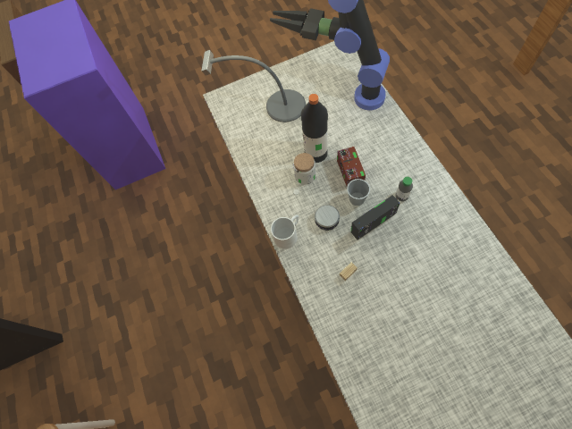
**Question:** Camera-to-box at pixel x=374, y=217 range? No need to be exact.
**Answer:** Around 1.3 m.

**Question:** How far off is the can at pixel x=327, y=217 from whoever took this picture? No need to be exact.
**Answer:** 1.4 m, roughly.

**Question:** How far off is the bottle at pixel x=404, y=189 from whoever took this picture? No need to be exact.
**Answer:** Close to 1.4 m.

